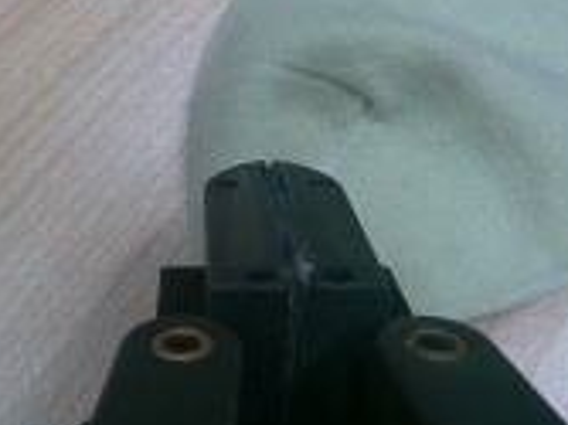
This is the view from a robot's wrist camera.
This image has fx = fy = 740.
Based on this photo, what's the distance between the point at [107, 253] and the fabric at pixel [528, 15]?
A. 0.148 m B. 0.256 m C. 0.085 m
C
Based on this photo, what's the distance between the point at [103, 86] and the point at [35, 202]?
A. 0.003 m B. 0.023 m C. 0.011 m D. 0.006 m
B
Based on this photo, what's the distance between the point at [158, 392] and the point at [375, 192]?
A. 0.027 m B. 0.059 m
B
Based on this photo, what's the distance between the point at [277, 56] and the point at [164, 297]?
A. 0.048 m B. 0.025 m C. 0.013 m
A
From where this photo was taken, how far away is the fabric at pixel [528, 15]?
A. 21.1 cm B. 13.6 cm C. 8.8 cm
B
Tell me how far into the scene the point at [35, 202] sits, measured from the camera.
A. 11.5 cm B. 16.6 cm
A
